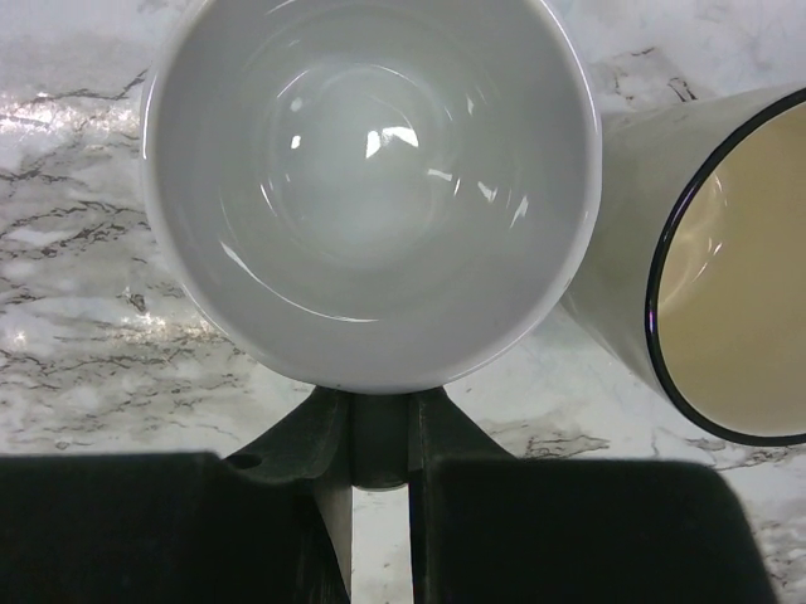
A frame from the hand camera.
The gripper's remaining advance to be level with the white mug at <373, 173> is 0.067 m.
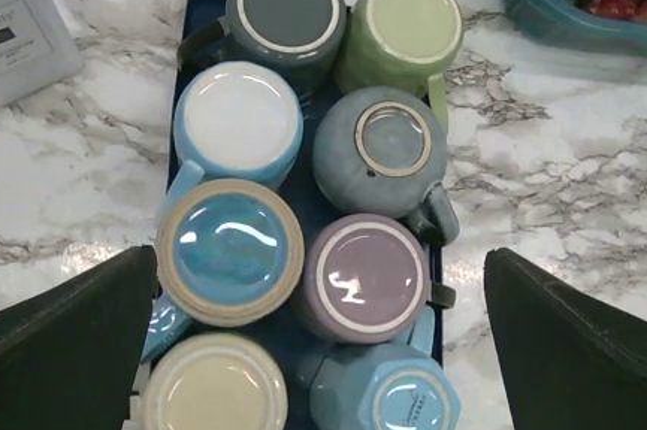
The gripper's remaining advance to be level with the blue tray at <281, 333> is 0.115 m.
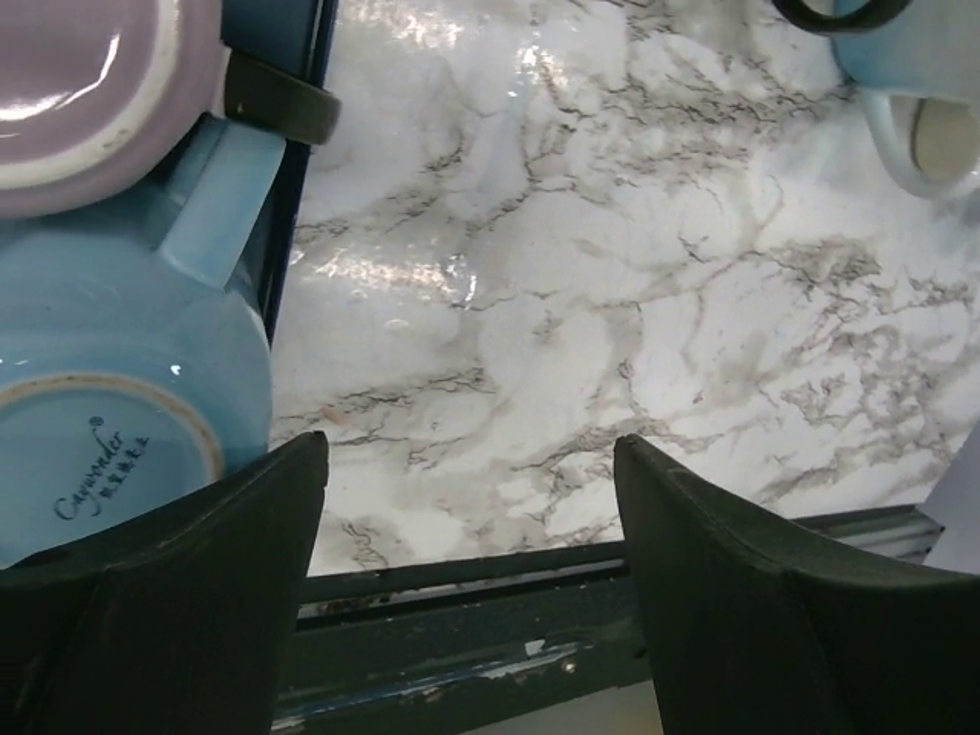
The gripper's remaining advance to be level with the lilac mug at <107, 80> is 0.024 m.
